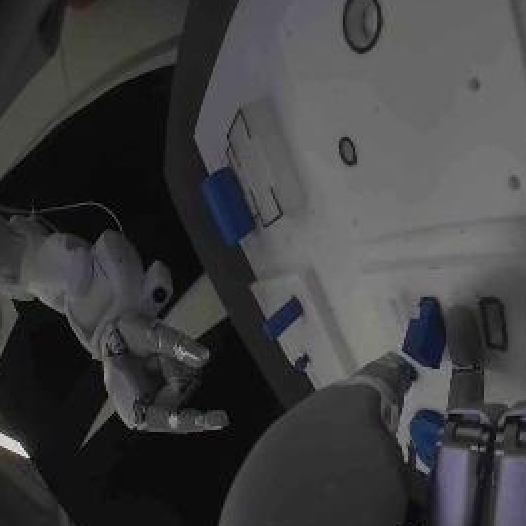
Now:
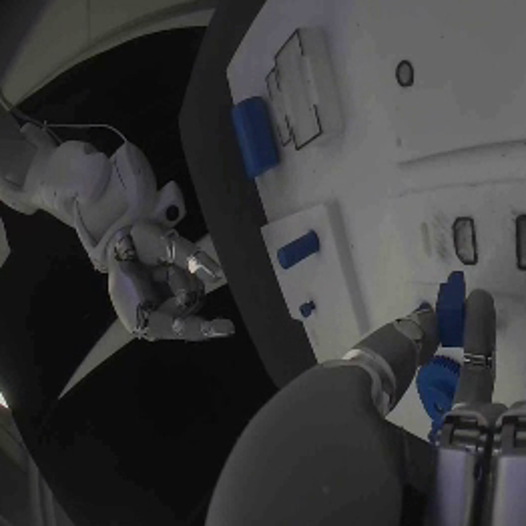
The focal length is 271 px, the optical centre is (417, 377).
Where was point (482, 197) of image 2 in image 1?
[444, 279]
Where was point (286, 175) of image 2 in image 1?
[264, 240]
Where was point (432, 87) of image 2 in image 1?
[376, 165]
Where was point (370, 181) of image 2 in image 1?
[338, 253]
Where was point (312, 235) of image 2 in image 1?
[295, 302]
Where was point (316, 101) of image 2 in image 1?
[271, 182]
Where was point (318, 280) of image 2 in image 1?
[308, 339]
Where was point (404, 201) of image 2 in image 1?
[371, 278]
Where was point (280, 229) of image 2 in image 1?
[267, 290]
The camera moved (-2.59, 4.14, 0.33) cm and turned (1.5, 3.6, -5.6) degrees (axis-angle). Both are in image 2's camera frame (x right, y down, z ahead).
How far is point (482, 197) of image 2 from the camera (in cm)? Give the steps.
Same point in image 1: (444, 279)
Lens distortion: too large to triangulate
Estimated depth ≈ 12.8 cm
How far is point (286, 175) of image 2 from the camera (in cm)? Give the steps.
Same point in image 1: (264, 240)
Lens distortion: too large to triangulate
Estimated depth ≈ 22.4 cm
